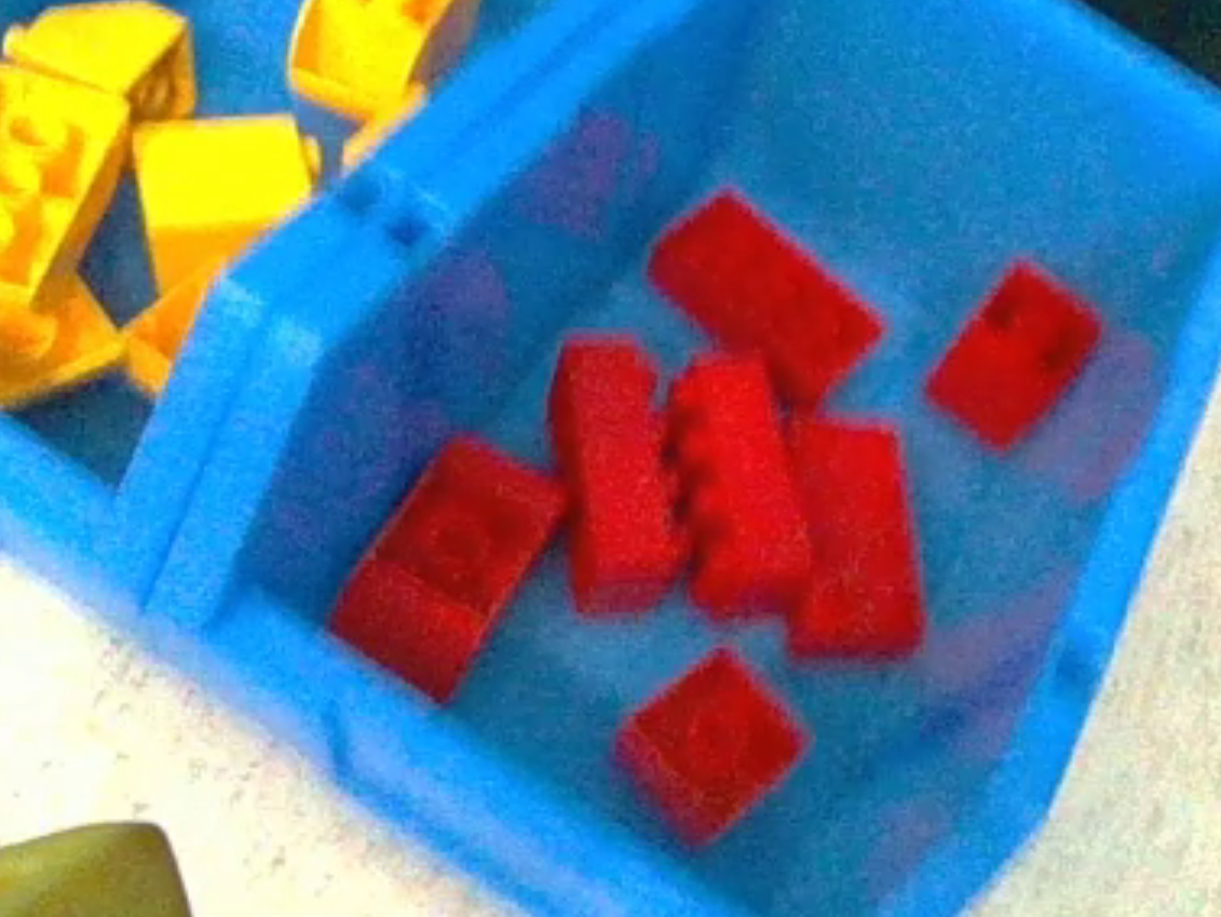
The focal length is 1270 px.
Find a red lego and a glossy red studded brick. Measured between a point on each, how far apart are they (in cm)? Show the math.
Red lego: pixel (759, 293), depth ≈ 36.1 cm
Glossy red studded brick: pixel (1031, 338), depth ≈ 36.1 cm
Difference in the image plane ≈ 7.8 cm
Depth difference = 36.1 − 36.1 = 0.0 cm
Straight-line distance = √(difference in the image plane² + depth difference²) = √(7.8² + 0.0²) = 7.8 cm
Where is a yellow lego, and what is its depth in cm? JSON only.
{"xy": [390, 14], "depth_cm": 34.0}
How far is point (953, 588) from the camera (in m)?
0.327
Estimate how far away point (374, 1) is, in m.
0.346
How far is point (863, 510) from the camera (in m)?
0.333
